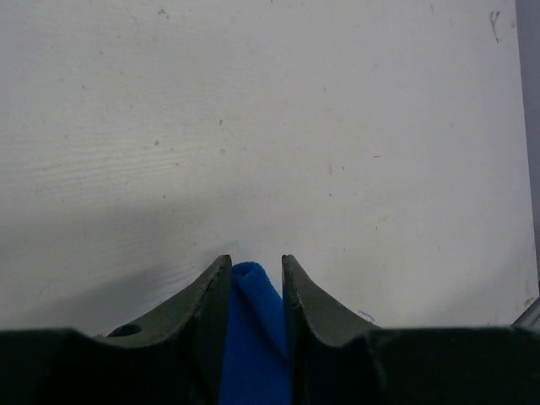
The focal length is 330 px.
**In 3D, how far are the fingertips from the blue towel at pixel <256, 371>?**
Roughly 10.5 centimeters

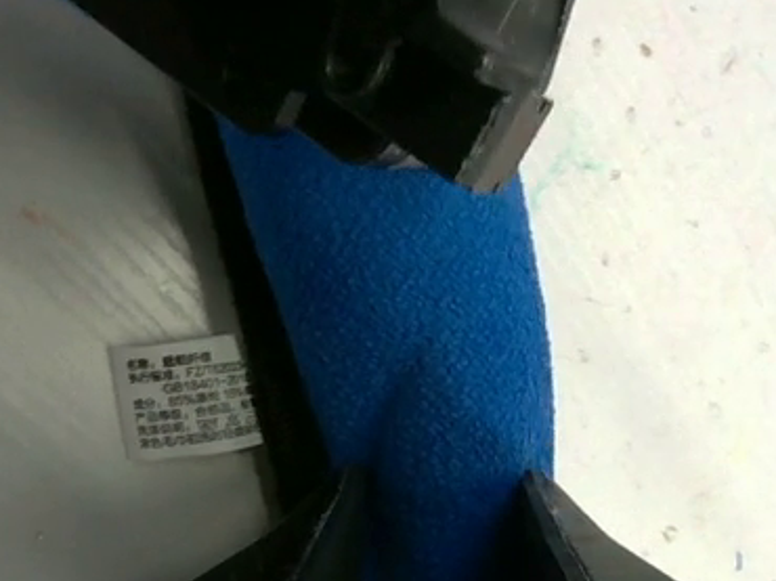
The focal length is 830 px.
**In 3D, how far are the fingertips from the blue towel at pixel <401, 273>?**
Roughly 4.2 centimeters

